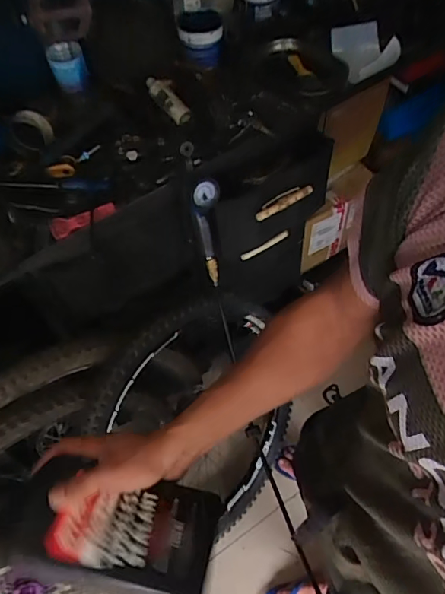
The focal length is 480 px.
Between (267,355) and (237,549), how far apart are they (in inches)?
40.31

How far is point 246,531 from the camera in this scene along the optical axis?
132.7 centimetres

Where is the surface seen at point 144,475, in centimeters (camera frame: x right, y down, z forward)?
(-8.1, 18.4, 48.9)

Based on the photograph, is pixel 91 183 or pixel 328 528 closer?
pixel 328 528

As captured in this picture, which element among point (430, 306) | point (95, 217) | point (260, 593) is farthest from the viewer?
point (260, 593)

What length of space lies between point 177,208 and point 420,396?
698mm

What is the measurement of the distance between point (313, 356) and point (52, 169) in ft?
2.237

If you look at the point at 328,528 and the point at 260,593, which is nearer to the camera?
the point at 328,528

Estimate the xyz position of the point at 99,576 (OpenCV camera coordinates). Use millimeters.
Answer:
(-114, 257, 436)

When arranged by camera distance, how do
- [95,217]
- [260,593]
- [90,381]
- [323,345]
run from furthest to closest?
[260,593] → [90,381] → [95,217] → [323,345]

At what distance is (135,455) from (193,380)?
0.741m

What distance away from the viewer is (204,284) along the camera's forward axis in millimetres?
1135

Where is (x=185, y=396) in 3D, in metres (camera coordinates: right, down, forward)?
(-0.094, 0.252, 1.202)

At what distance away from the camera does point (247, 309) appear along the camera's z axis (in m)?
1.185

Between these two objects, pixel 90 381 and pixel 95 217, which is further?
pixel 90 381

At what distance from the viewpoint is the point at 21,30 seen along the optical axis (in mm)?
787

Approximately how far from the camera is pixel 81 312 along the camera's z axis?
1.018 m

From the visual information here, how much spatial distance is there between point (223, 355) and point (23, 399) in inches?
27.96

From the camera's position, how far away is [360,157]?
1.352m

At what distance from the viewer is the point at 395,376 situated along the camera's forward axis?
309 millimetres

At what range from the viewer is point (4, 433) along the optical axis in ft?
2.857

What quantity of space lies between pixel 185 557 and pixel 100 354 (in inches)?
22.82

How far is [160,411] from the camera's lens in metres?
1.160
